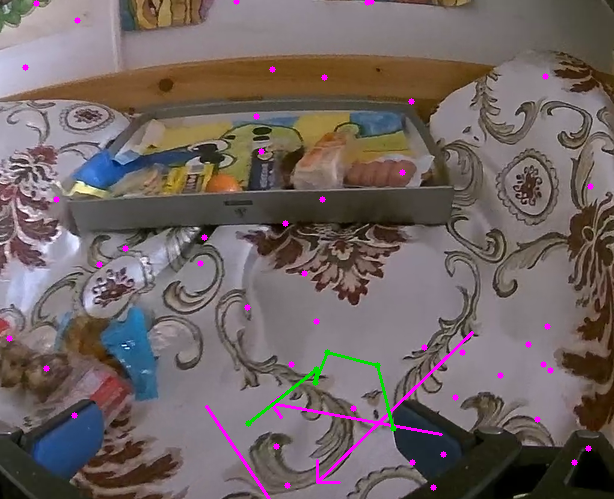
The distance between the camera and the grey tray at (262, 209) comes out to 37.6 centimeters.
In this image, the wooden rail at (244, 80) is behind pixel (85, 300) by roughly 24.6 centimeters.
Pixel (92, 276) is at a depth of 33.7 centimeters.
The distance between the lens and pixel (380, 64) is 55.0 centimeters.
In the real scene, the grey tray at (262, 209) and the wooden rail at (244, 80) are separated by 27.2 centimeters, point to point.
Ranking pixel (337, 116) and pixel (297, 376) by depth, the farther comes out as pixel (337, 116).
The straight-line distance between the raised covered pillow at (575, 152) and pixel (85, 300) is 41.3 centimeters.
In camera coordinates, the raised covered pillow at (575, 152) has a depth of 31.9 centimeters.
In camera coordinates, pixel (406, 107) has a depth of 55.6 centimeters.
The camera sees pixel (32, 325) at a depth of 32.4 centimeters.
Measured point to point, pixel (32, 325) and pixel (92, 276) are 7.0 centimeters apart.
